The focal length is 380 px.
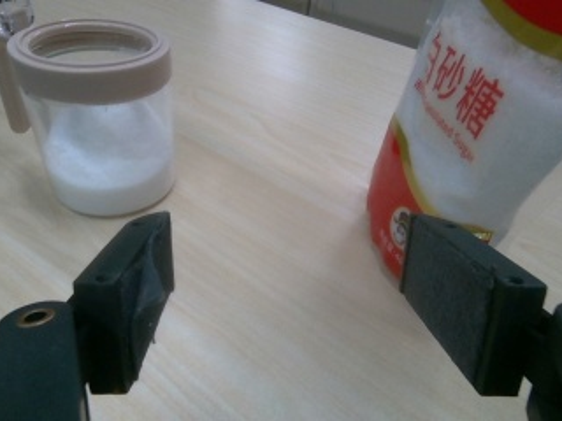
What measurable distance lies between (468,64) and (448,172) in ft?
0.15

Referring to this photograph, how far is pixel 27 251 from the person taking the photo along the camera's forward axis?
19.7cm

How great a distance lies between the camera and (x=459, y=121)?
0.546 ft

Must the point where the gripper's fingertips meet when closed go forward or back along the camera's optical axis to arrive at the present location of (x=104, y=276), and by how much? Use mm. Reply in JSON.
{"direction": "back", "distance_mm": 47}

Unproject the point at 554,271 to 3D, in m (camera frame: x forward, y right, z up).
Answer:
(0.249, 0.169, -0.038)

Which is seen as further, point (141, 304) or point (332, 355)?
point (332, 355)

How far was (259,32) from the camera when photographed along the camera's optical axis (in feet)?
1.69

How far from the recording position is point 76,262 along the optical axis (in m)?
0.20

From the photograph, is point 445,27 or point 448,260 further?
point 445,27

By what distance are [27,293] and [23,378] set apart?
6.26 inches

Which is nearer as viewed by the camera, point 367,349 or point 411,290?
point 411,290

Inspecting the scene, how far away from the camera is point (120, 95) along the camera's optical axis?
0.18 meters

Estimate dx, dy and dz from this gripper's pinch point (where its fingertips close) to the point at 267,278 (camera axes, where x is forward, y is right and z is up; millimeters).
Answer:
(96, -8, -30)

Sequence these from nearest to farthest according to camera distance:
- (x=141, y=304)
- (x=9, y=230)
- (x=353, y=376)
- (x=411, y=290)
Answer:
1. (x=141, y=304)
2. (x=411, y=290)
3. (x=353, y=376)
4. (x=9, y=230)

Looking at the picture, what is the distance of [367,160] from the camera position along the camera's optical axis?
31.4 cm

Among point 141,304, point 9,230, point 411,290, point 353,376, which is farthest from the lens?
point 9,230

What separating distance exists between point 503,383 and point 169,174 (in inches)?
8.19

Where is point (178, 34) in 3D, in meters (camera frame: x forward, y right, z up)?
(0.473, -0.130, 0.224)

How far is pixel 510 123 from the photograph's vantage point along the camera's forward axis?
0.14 meters

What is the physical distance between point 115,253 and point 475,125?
14.5 centimetres

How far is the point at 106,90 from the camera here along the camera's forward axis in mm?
173

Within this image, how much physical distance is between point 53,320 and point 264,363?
126mm

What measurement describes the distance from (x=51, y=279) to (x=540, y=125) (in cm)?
22.1

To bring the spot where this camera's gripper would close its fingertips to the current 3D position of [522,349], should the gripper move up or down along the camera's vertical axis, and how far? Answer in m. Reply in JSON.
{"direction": "down", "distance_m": 0.019}

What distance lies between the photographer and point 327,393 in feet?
0.54

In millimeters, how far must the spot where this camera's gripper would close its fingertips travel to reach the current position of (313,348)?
91

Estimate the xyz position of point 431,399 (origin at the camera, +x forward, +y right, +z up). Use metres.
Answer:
(0.170, 0.065, -0.082)
